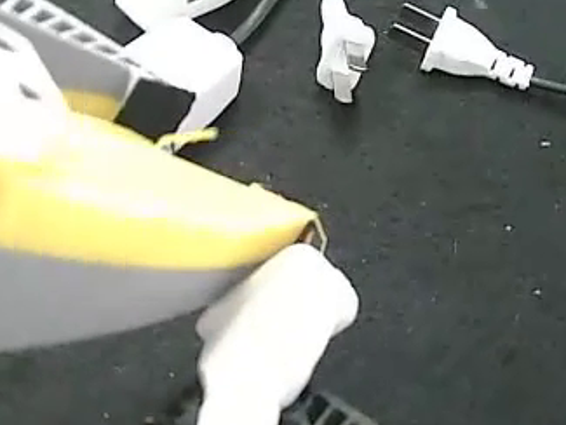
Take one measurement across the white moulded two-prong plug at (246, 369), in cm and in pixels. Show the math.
True span ≈ 1.6 cm
Opposite edges: (202, 346), (298, 396)
Apparent span = √((298 - 202)² + (396 - 346)²) = 108 px
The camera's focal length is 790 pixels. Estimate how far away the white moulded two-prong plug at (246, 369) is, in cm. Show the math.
Depth = focal length · true span / apparent span = 790 · 1.6 / 108 = 11.7 cm
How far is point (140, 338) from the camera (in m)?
0.220
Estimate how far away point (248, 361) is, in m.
0.114
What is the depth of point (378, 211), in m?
0.253
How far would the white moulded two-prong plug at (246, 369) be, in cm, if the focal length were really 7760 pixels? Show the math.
Depth = focal length · true span / apparent span = 7760 · 1.6 / 108 = 115.0 cm
